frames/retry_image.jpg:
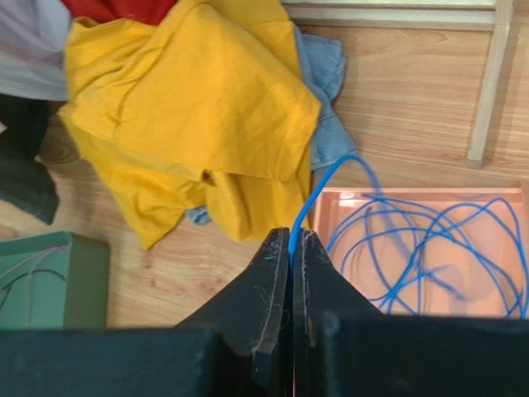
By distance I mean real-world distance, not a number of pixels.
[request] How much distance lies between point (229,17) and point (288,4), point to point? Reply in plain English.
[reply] That's roughly 0.095m.
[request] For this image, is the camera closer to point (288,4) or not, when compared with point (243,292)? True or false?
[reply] false
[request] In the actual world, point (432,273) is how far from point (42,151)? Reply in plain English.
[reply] roughly 0.499m
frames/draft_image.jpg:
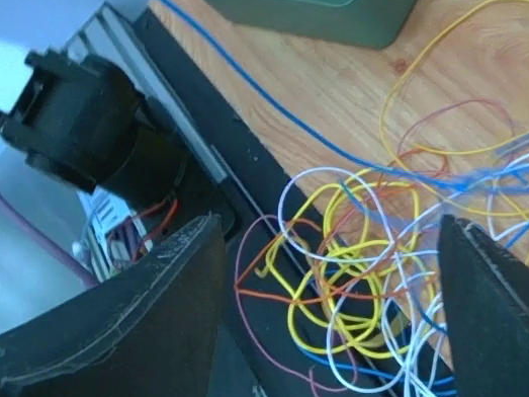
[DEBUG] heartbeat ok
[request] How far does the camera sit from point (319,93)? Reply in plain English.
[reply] Estimated at 0.507m.
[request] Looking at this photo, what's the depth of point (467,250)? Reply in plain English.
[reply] Close to 0.113m.
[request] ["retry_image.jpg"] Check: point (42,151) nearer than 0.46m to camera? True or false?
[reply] false
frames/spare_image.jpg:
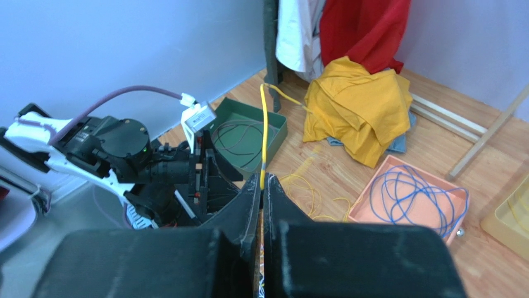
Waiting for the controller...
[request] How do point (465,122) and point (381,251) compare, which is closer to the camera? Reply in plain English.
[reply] That would be point (381,251).
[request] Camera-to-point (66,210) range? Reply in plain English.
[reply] It's 0.689m away.
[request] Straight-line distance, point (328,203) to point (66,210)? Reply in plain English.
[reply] I'd say 0.668m.
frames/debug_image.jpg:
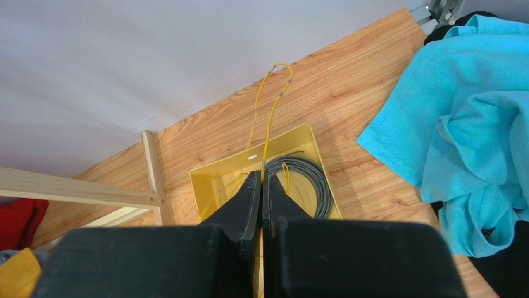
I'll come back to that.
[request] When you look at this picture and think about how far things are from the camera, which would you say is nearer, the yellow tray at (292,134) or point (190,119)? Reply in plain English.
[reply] The yellow tray at (292,134) is closer.
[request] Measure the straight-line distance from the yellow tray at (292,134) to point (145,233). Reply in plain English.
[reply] That's roughly 0.325m.
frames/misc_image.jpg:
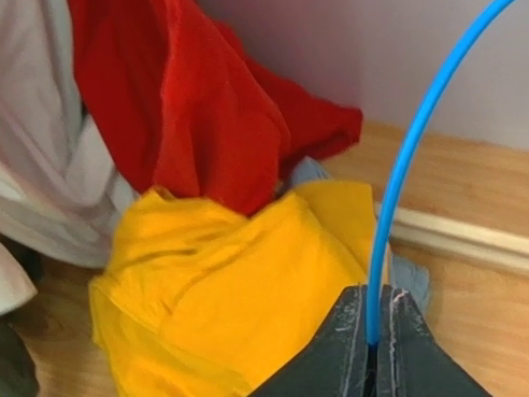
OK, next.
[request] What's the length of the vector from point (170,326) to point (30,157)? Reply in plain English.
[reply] Best guess: 0.248m.
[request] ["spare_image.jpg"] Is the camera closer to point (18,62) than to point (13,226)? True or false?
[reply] true
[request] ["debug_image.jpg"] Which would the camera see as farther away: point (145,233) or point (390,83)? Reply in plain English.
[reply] Point (390,83) is the farther one.
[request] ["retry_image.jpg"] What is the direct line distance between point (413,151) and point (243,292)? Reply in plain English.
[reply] The distance is about 0.360m.
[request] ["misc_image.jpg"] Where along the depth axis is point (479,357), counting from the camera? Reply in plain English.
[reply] Estimated at 0.548m.
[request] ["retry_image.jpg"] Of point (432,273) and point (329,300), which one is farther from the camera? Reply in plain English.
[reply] Point (432,273) sits farther back.
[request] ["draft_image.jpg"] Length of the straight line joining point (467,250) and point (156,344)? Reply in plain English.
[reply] Looks like 0.055m.
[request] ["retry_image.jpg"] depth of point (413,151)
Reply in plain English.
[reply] About 0.421m.
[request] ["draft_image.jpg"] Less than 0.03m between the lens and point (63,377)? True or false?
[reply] false
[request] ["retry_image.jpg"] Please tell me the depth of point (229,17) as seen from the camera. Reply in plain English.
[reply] It's about 0.402m away.
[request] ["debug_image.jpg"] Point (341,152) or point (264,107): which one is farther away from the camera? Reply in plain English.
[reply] point (264,107)
